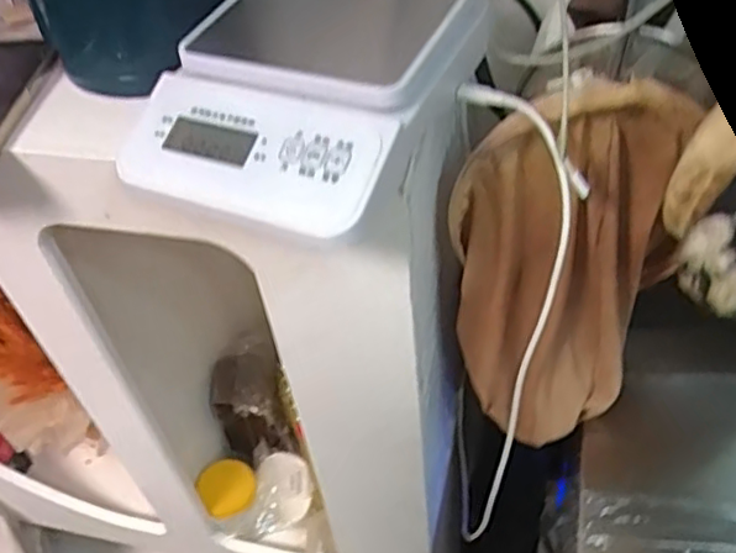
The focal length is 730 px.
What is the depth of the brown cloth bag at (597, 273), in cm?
50.4
